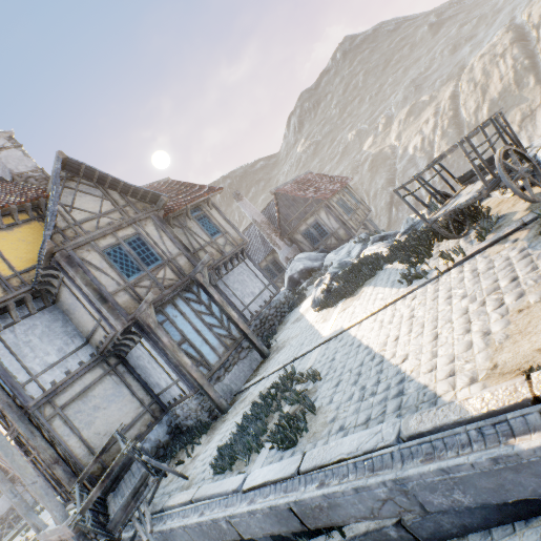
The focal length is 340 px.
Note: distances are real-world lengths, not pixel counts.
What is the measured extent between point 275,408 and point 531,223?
19.4 ft

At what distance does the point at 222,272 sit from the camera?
51.3 feet

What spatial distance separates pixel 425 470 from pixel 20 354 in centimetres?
1115

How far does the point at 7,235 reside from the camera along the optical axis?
10876mm

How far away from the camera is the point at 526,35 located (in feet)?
140

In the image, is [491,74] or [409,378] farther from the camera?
[491,74]

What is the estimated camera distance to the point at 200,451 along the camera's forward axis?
911cm

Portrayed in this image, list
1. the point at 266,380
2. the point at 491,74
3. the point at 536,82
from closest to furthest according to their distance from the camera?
1. the point at 266,380
2. the point at 536,82
3. the point at 491,74

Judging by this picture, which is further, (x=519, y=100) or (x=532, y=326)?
(x=519, y=100)

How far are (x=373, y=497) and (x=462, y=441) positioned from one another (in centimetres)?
114

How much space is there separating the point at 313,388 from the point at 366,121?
271 feet

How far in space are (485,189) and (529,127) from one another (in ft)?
129

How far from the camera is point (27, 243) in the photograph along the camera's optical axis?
11184mm

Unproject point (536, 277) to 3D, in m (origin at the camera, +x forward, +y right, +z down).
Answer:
(4.59, 3.47, 0.08)

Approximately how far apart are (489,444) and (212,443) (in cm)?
727

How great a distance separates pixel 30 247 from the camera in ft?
36.7

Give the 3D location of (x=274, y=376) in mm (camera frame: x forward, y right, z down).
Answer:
(9662, 95, 2969)

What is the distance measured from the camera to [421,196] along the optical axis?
1726 inches

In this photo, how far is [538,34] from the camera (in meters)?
39.4

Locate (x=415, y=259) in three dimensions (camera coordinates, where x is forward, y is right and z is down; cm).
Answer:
(846, 355, -28)

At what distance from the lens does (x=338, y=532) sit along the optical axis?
436 centimetres

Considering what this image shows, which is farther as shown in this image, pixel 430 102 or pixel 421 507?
pixel 430 102

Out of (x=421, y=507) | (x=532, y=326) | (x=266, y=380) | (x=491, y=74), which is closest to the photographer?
(x=421, y=507)
